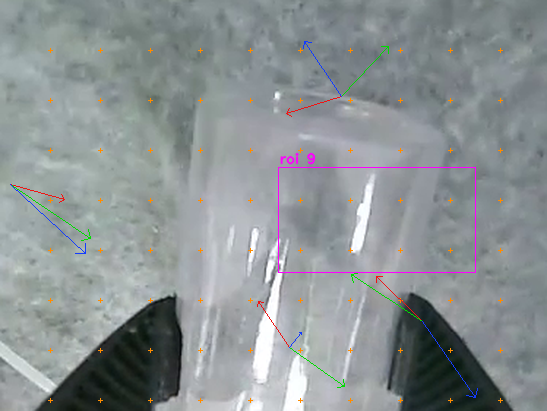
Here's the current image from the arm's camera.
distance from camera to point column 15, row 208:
0.182 m.
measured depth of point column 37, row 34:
0.163 m.
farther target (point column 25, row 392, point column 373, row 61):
Point column 25, row 392.
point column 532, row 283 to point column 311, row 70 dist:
0.077 m.
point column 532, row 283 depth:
0.163 m.
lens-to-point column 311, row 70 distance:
0.154 m.
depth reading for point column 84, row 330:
0.192 m.
